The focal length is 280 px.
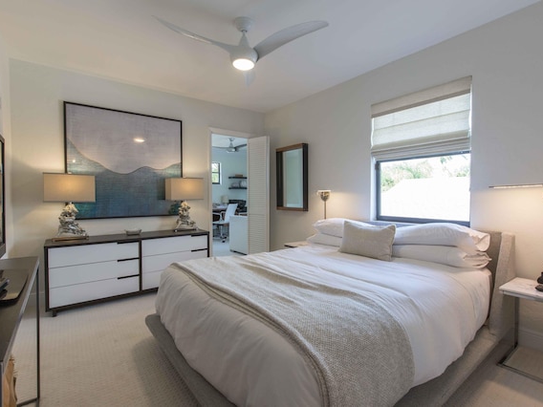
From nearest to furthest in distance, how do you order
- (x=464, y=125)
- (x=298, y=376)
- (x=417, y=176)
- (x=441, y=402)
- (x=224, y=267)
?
(x=298, y=376) → (x=441, y=402) → (x=224, y=267) → (x=464, y=125) → (x=417, y=176)

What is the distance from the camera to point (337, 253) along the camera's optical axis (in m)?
2.84

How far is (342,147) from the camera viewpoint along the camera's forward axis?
3757 mm

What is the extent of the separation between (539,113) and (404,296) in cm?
195

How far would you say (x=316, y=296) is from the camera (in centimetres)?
158

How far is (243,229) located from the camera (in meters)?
5.66

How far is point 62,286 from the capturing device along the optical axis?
2.86m

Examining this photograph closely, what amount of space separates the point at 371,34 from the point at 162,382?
10.9 ft

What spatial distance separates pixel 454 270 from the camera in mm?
2200

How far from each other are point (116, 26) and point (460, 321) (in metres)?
3.46

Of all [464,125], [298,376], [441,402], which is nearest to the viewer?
[298,376]

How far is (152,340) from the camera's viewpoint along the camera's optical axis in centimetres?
239

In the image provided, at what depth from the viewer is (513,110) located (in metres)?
2.37

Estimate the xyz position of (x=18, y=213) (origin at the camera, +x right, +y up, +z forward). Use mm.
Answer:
(-2776, -110, 3008)

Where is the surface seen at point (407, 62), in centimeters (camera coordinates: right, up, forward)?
(147, 152, 305)

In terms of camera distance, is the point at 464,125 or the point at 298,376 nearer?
the point at 298,376

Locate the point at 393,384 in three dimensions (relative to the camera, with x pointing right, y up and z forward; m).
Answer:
(0.53, -0.79, 1.23)

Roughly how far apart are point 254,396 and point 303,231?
333 centimetres

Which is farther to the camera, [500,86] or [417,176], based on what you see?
[417,176]

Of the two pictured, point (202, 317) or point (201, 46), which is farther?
point (201, 46)

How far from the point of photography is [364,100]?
347 cm

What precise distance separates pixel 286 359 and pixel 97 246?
9.15 ft

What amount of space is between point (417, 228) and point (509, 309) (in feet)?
2.91
